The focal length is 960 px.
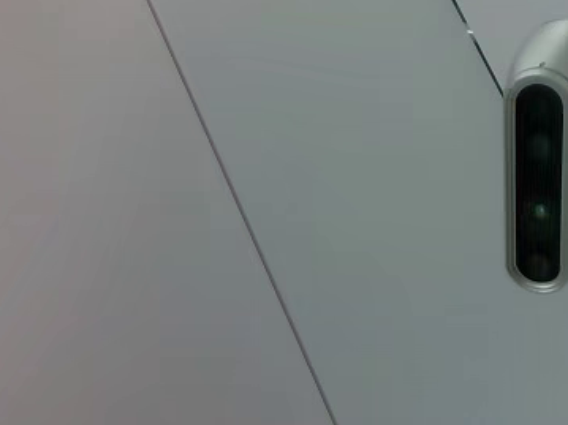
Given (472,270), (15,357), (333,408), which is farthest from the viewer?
(472,270)

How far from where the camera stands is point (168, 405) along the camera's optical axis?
1.881 feet

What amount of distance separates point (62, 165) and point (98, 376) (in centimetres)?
13.3

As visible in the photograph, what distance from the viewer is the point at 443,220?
852mm

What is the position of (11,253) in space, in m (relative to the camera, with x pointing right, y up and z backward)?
(-0.150, -0.023, -0.549)

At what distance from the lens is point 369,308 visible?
0.73 metres

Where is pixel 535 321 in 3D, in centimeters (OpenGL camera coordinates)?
(23.3, -10.2, -88.4)

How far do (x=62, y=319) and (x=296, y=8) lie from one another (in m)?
0.39

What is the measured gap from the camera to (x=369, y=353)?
2.328 ft

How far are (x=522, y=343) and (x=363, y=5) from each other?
0.35 m

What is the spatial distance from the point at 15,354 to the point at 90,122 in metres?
0.17

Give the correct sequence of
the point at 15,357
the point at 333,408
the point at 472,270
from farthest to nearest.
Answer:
the point at 472,270 > the point at 333,408 > the point at 15,357

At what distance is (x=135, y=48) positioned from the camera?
681 mm

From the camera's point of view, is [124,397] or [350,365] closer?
[124,397]

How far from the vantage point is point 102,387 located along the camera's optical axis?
0.55 metres

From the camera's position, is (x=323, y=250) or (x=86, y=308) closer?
(x=86, y=308)

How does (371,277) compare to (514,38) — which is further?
(514,38)

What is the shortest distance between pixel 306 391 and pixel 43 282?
195 mm

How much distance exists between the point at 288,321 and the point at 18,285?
19.7cm

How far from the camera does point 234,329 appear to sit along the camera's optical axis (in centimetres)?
63.2

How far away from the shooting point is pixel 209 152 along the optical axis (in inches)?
27.04

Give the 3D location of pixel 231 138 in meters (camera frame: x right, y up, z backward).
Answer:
(-0.038, 0.055, -0.710)

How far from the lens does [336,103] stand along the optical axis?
0.82 m
